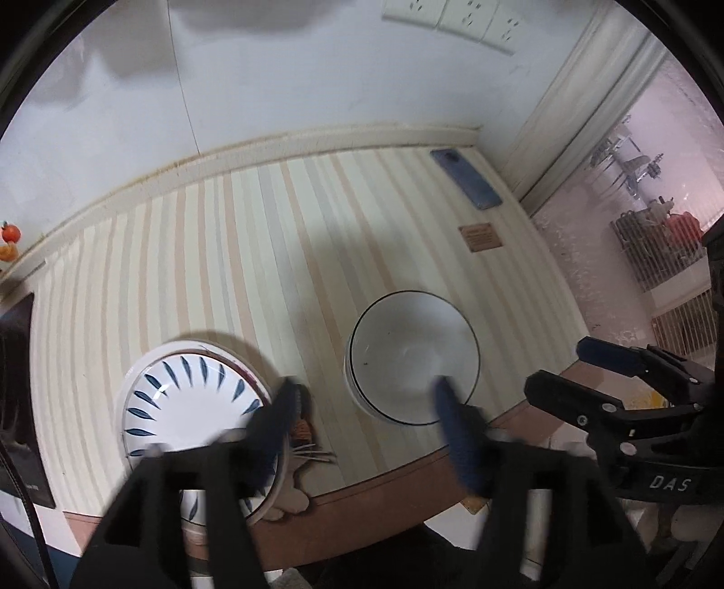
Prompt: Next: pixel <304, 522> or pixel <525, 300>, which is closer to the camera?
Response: pixel <304, 522>

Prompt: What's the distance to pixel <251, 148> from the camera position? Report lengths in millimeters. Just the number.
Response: 342

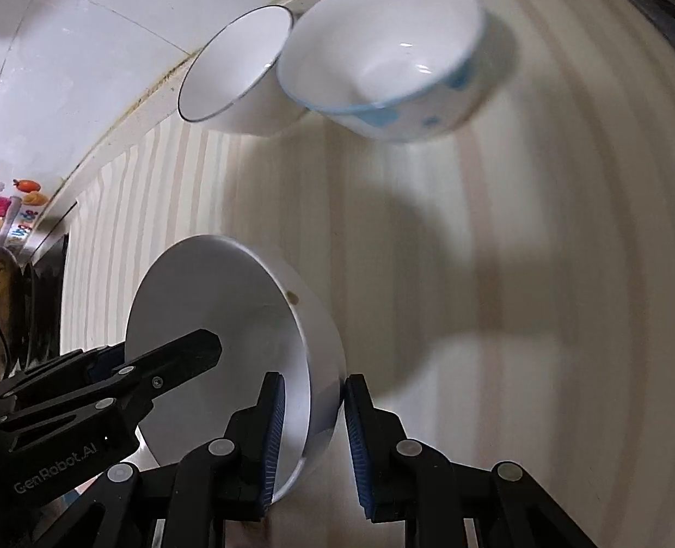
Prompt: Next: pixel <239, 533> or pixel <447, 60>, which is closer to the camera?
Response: pixel <447, 60>

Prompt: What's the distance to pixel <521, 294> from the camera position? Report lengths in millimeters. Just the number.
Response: 138

